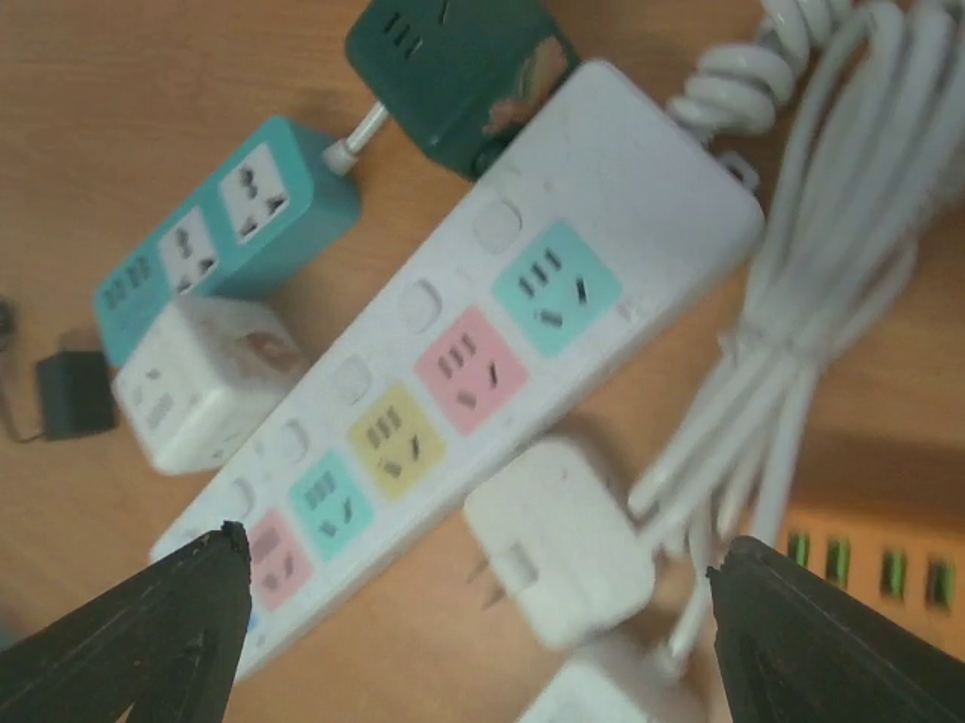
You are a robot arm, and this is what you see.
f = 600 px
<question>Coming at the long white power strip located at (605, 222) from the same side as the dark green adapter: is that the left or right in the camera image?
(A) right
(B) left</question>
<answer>B</answer>
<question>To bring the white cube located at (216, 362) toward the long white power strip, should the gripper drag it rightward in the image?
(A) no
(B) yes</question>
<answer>B</answer>
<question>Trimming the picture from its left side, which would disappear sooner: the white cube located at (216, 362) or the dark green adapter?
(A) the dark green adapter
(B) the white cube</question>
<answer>B</answer>
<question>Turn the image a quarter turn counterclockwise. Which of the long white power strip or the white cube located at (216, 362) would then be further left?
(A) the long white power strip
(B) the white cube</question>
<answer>A</answer>
